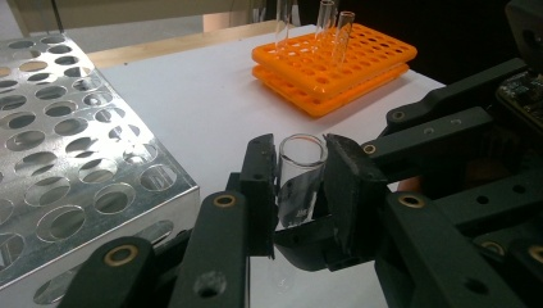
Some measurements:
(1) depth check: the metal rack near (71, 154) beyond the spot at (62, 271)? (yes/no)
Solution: yes
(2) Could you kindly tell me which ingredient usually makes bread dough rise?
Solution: Yeast
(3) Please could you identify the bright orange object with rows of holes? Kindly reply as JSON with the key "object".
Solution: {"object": "test tube rack"}
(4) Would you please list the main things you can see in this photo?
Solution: I can see a black gripper, clear glass tubes, a shiny metal rack, an orange rack and a white surface.
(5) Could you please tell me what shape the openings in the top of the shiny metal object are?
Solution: The openings in the top of the metal object are round.
